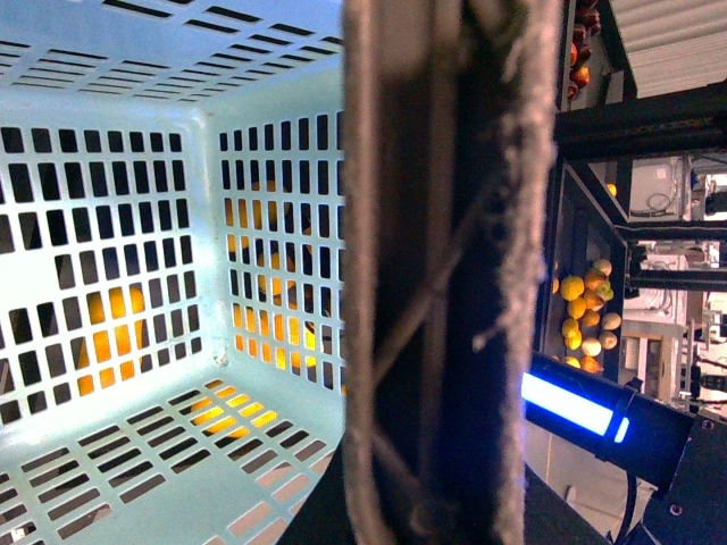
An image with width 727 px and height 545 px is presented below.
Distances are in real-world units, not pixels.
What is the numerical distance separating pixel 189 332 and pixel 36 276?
4.27 inches

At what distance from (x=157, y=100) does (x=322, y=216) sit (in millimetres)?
132

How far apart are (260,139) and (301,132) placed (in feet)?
0.118

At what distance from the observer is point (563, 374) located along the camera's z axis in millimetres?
312

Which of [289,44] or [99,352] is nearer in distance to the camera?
[289,44]

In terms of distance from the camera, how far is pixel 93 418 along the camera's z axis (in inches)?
11.94

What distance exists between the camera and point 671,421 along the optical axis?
0.262 meters

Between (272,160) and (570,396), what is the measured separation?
0.834ft

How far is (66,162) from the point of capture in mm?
265

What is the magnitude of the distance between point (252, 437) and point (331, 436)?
0.052 meters

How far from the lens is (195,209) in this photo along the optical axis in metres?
0.333

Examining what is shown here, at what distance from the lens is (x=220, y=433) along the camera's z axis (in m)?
0.305

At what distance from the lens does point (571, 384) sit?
1.002 ft

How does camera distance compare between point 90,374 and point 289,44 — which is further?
point 90,374

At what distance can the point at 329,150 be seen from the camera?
0.884 ft

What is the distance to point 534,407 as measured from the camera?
319 millimetres

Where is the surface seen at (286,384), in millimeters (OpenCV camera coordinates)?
(-56, 78, 335)

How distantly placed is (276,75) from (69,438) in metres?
0.263

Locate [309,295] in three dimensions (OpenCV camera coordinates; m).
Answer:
(-0.037, 0.012, 0.310)

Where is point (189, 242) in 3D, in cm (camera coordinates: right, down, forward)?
(-13.0, -2.7, 33.9)
